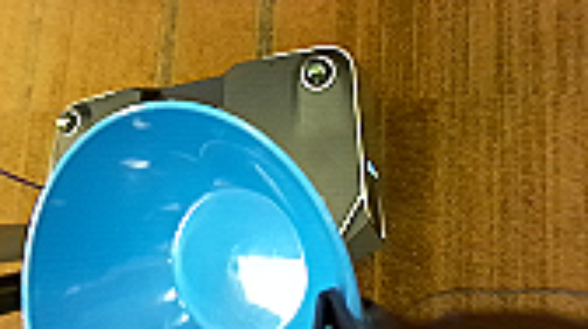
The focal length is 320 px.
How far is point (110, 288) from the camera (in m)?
0.18
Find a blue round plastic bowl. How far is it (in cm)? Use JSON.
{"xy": [183, 239], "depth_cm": 19.8}
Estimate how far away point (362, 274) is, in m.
0.70
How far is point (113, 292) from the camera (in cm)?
17.6
